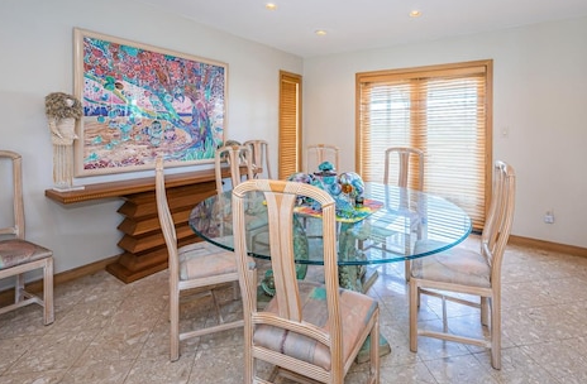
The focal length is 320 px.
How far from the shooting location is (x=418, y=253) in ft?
4.90

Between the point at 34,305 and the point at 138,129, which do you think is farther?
the point at 138,129

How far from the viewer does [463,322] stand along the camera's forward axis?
213cm

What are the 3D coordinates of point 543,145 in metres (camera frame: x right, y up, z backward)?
(2.68, 0.50, -3.17)

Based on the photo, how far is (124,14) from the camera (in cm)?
293

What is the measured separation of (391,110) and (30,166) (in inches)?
149

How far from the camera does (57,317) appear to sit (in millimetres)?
2453

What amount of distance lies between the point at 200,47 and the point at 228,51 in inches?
15.3

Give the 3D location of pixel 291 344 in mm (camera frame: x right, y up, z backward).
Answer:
(4, -582, -1311)

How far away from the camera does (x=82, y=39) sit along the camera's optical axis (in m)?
2.70

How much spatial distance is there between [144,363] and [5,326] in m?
1.11

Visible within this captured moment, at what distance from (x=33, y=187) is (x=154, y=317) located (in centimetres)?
137

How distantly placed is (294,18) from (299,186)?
109 inches

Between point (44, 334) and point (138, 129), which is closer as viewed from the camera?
point (44, 334)

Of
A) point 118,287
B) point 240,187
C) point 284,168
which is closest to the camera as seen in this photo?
point 240,187

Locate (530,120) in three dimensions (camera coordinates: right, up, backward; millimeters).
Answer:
(2583, 777, -3206)

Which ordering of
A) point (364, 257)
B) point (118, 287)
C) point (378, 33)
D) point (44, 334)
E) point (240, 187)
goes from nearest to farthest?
point (240, 187) → point (364, 257) → point (44, 334) → point (118, 287) → point (378, 33)

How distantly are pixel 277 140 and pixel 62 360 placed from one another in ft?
10.8

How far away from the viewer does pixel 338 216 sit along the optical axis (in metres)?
1.99

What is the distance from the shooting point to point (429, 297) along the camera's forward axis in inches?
98.7

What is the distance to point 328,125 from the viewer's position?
4.74 metres

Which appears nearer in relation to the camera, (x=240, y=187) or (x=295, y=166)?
(x=240, y=187)

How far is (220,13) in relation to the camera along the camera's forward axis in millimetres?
3176
